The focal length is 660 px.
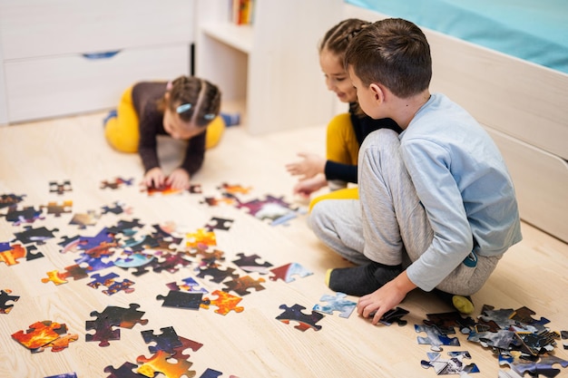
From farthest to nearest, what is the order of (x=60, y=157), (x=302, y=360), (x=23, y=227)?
(x=60, y=157) → (x=23, y=227) → (x=302, y=360)

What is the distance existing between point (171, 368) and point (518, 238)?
0.95 metres

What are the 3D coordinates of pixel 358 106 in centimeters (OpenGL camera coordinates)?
(22, 25, -198)

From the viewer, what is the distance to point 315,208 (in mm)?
1923

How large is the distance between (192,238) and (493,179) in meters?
0.92

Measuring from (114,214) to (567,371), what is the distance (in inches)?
54.8

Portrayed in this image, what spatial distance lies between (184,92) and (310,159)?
51 cm

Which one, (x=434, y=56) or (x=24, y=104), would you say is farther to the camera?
(x=24, y=104)

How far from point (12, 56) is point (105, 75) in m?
0.39

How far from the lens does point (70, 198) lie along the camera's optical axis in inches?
87.7

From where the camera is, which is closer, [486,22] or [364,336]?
[364,336]

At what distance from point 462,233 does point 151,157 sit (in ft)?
4.25

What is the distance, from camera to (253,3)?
3.05m

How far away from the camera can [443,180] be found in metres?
1.52

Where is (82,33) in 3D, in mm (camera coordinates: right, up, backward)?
(-848, 652, -2773)

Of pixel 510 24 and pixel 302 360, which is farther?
pixel 510 24

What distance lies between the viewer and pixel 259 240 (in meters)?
2.05

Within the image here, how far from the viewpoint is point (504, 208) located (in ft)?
5.25

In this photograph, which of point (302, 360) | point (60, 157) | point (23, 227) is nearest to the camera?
point (302, 360)

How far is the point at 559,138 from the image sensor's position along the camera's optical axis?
6.64 feet

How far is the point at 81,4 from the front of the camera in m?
2.73

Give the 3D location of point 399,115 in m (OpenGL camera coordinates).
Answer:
(0.28, 0.18, -1.63)

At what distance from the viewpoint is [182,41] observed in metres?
3.05
